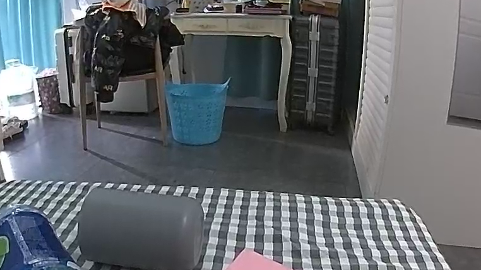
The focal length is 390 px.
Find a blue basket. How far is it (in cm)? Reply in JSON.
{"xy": [196, 108], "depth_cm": 203.6}
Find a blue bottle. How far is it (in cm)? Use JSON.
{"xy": [28, 258], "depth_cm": 25.7}
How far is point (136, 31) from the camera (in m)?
1.726
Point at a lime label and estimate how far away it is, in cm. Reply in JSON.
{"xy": [0, 247], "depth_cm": 28.5}
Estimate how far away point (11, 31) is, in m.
3.194
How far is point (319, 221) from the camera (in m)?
0.426
